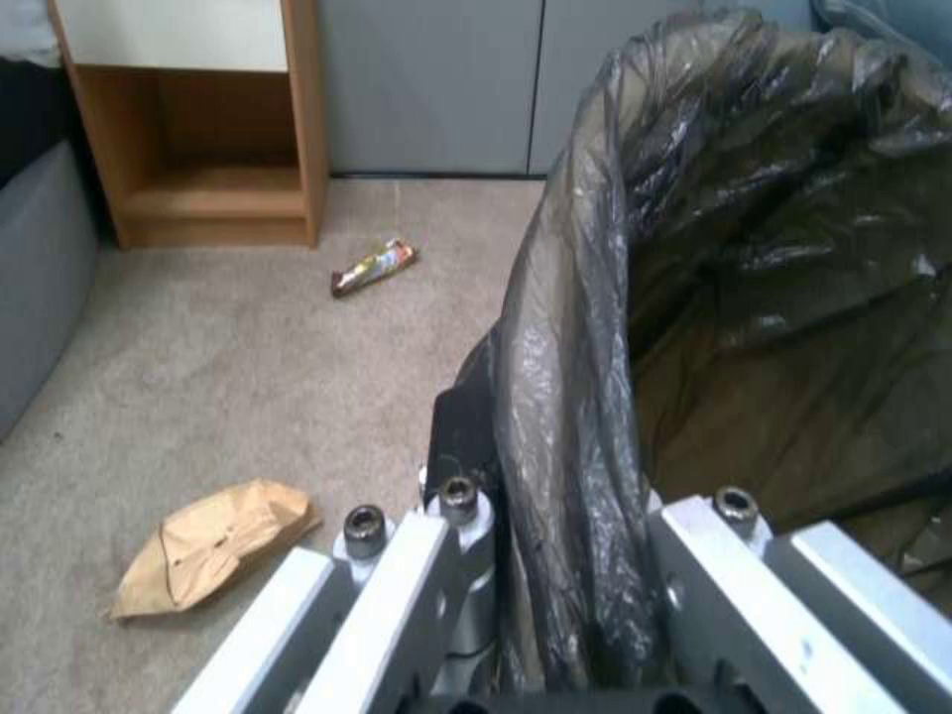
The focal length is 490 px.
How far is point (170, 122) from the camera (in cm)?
109.3
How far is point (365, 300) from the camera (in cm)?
91.0
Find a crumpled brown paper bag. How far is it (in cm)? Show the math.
Location: (203, 546)
Edge pixels: (179, 509), (228, 583)
Apparent size = √((228 - 179)² + (583 - 509)²) = 89 px
Actual size ≈ 9.0 cm
Depth = focal length · actual size / apparent size = 490 · 9.0 / 89 = 49.6 cm
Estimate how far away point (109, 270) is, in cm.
90.0
